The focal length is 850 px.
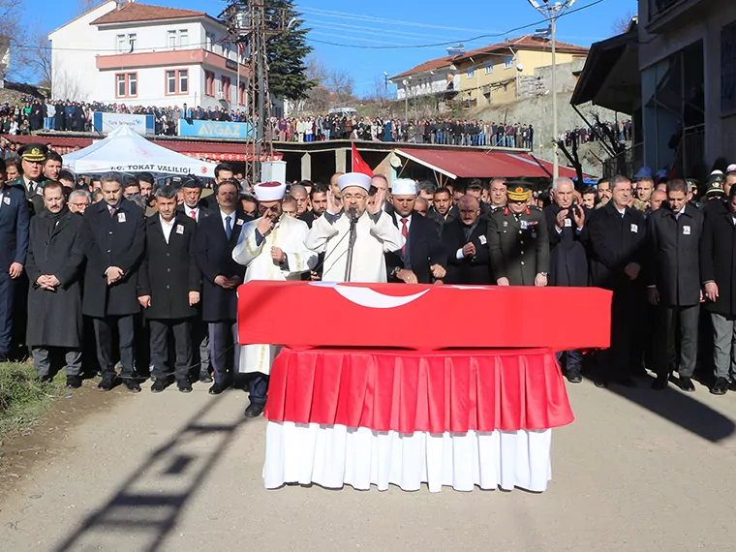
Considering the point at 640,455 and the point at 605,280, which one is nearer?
the point at 640,455

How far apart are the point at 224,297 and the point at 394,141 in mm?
39277

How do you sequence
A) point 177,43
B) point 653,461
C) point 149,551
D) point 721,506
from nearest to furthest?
point 149,551
point 721,506
point 653,461
point 177,43

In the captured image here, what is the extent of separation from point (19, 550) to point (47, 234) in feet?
14.3

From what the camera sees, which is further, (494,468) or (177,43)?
(177,43)

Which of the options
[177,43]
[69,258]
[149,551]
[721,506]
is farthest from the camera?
[177,43]

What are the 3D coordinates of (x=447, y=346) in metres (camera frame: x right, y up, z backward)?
(0.49, -0.44, -5.33)

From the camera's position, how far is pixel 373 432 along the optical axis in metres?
5.42

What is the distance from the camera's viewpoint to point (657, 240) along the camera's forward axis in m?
8.76

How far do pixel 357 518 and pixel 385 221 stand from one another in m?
2.23

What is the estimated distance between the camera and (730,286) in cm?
856

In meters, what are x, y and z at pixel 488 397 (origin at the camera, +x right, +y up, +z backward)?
(0.75, -0.76, -5.39)

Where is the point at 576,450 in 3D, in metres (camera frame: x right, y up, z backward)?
(1.52, -1.28, -6.36)

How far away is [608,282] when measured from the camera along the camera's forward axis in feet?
30.2

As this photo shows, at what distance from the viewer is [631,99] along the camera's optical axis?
28.0 m

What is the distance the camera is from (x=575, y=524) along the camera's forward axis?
4.86 metres

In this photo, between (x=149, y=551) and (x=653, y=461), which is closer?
(x=149, y=551)

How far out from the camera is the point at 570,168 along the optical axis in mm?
46668

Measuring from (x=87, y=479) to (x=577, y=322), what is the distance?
3.31 metres

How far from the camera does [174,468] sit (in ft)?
18.7

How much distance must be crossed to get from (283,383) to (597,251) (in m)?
4.88

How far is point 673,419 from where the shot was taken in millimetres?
7386

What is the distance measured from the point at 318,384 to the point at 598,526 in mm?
1816
